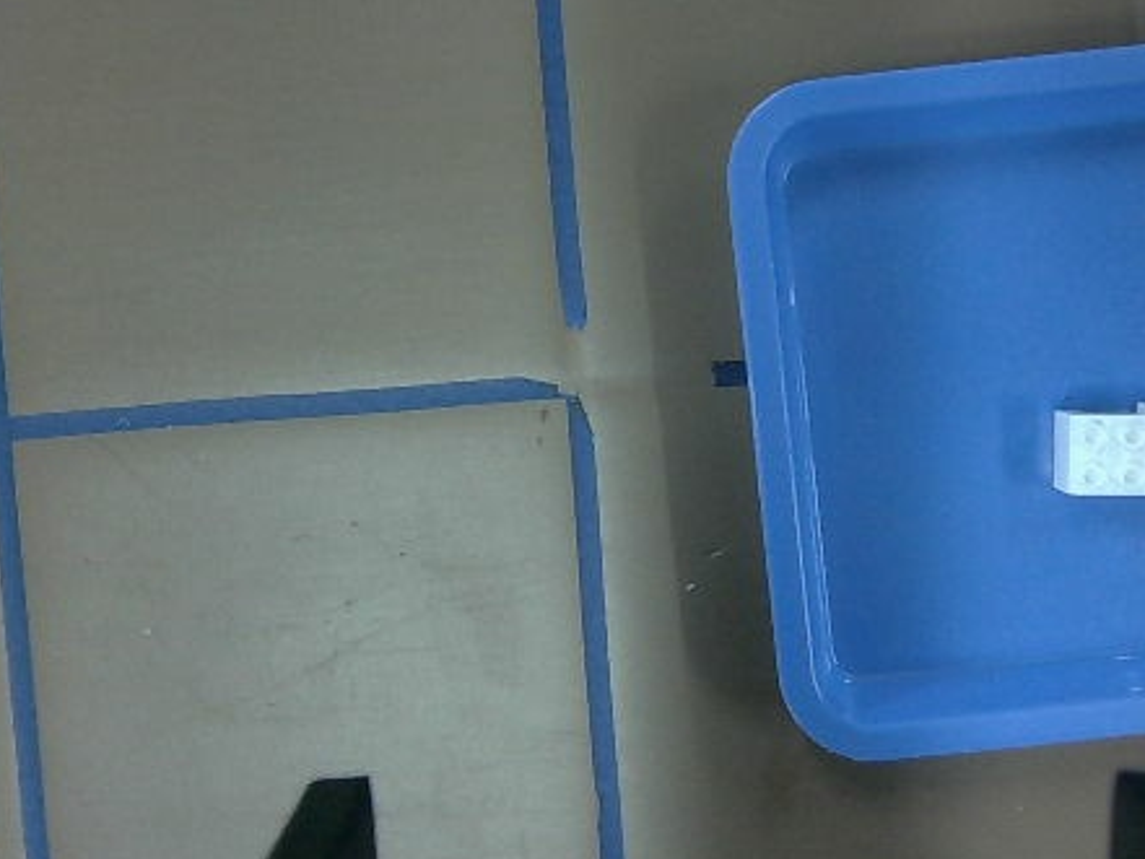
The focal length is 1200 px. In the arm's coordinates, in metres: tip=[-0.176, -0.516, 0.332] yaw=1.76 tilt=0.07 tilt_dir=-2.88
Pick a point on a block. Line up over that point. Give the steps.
Block: at (1102, 452)
Going straight down, the gripper lands at: (691, 463)
Gap right in the picture ≈ 0.163 m
Gap up in the picture ≈ 0.006 m
Picture right, in the arm's axes = (cos(yaw), sin(yaw)) = (cos(1.76), sin(1.76)) = (-0.188, 0.982)
Picture up, in the arm's axes = (-sin(yaw), cos(yaw)) = (-0.982, -0.188)
Move = gap right * picture right + gap up * picture up = 0.163 * (-0.188, 0.982) + 0.006 * (-0.982, -0.188) = (-0.037, 0.159) m
Target = tip + move = (-0.176, -0.516) + (-0.037, 0.159) = (-0.213, -0.357) m
Length of the move = sqrt((-0.037)^2 + 0.159^2) = 0.163 m
Lined up before the move (within 0.02 m)? 0.163 >= 0.02, so no
